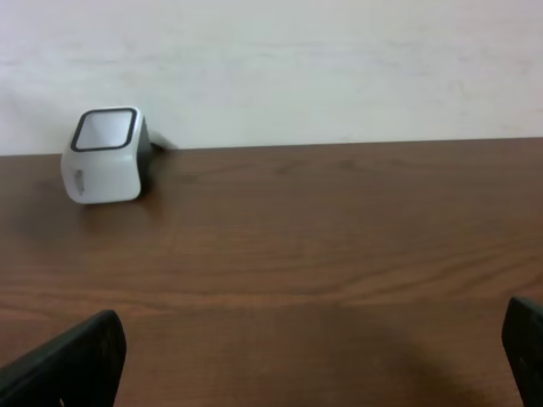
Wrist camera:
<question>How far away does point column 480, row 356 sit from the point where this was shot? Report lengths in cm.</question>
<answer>Roughly 25.9 cm.</answer>
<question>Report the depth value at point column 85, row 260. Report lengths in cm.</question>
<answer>Roughly 39.8 cm.</answer>
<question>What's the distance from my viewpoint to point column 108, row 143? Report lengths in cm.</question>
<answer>Roughly 49.5 cm.</answer>
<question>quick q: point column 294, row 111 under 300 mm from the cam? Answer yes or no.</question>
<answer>No.</answer>
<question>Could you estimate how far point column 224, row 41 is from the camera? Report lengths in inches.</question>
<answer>Roughly 21.1 in.</answer>
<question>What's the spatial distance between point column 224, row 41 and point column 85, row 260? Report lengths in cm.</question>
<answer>Roughly 34.0 cm.</answer>
